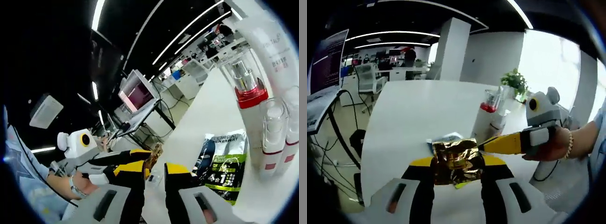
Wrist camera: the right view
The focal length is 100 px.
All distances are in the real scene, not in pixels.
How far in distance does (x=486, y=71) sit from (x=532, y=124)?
3.15m

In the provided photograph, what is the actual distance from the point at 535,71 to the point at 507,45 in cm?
116.3

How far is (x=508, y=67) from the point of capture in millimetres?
2321

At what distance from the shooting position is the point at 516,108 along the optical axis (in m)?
0.75

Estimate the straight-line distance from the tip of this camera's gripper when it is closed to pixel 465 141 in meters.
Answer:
0.02

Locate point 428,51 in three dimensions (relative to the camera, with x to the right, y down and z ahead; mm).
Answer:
(-1648, -3408, 4604)

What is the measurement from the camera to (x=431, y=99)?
55.8cm

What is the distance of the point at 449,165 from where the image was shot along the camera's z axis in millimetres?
104

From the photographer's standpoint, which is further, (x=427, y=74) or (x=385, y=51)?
(x=385, y=51)

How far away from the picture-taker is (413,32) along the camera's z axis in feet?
10.20

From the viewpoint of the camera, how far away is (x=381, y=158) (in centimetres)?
16.7

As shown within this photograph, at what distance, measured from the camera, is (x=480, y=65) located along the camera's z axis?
3.07 meters

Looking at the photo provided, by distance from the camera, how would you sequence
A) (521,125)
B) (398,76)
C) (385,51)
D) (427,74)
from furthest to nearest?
(385,51) → (427,74) → (398,76) → (521,125)

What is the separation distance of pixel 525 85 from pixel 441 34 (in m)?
3.10

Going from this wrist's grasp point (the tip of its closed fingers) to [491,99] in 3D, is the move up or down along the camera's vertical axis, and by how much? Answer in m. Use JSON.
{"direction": "up", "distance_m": 0.082}

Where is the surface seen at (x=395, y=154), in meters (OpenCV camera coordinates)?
(-0.157, 0.106, 0.195)

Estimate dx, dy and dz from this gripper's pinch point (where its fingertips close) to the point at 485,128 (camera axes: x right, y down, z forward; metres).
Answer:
(0.077, -0.006, 0.131)

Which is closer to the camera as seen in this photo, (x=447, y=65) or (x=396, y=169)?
(x=396, y=169)

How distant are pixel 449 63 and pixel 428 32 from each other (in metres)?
2.73

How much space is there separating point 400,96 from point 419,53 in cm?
534.4

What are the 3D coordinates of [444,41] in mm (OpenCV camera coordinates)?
(-396, -2132, 2411)

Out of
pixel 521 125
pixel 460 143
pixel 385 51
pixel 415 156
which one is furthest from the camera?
pixel 385 51

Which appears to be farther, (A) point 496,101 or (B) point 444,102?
(B) point 444,102

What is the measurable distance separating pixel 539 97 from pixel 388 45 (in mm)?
5901

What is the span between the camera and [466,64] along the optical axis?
3.56 meters

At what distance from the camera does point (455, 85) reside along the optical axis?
3.381ft

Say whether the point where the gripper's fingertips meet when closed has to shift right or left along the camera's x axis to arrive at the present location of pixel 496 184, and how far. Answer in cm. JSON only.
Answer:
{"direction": "right", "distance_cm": 3.1}
